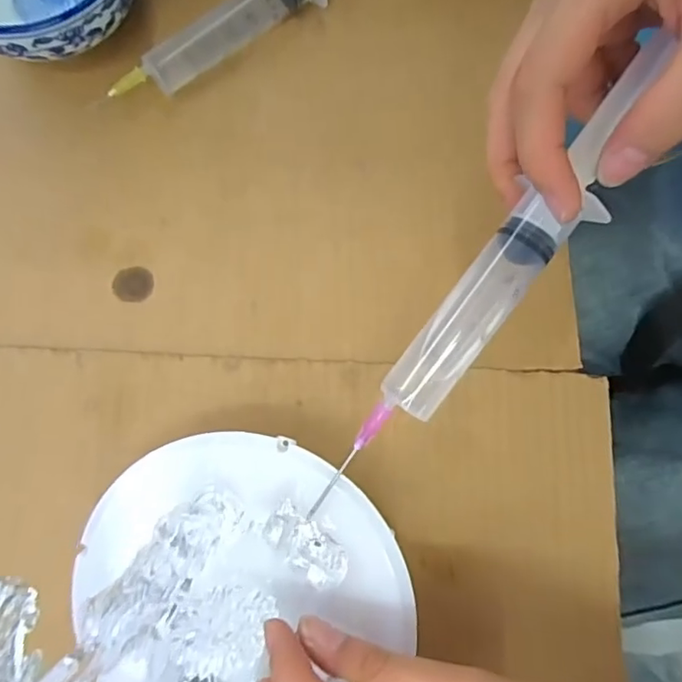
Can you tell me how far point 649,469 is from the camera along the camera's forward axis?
359mm

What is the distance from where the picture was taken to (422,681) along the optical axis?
17.4 cm

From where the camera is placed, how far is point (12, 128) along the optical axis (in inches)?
10.37

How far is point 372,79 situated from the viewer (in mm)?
285

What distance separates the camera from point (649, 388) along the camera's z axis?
0.424 metres

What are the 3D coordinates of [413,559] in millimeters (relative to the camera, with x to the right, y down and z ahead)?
(31, 92, 251)

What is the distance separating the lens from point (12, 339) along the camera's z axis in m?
0.251

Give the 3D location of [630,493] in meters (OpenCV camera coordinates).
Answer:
(0.174, 0.091, 0.355)

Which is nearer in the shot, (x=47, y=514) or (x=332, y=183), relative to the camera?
(x=47, y=514)

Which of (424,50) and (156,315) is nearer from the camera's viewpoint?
(156,315)

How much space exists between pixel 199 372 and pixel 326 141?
0.131 m

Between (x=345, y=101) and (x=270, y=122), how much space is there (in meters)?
0.040

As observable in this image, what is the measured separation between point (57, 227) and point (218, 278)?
0.079 metres

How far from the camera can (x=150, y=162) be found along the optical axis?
0.266 meters

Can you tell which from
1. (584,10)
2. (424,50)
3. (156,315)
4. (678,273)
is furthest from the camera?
(678,273)

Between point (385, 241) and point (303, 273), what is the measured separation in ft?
0.140

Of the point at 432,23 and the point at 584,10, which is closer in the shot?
the point at 584,10

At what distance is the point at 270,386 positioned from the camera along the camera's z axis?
0.836ft

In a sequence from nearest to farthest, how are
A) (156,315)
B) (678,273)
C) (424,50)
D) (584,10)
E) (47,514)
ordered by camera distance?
(584,10) < (47,514) < (156,315) < (424,50) < (678,273)

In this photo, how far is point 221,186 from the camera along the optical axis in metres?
0.269

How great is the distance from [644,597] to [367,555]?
233 mm

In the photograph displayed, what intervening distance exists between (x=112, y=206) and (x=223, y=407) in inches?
4.29

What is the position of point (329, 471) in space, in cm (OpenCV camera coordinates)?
(-0.4, 4.7, 21.1)
